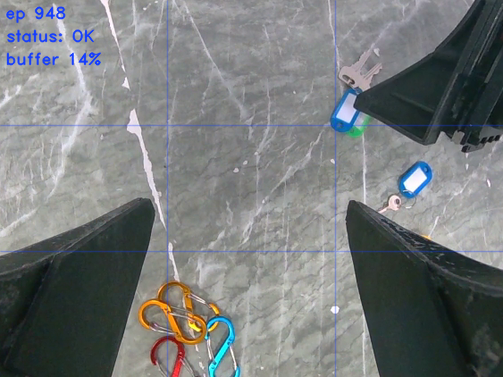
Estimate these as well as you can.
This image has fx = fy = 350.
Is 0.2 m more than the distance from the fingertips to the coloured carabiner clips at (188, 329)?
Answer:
yes
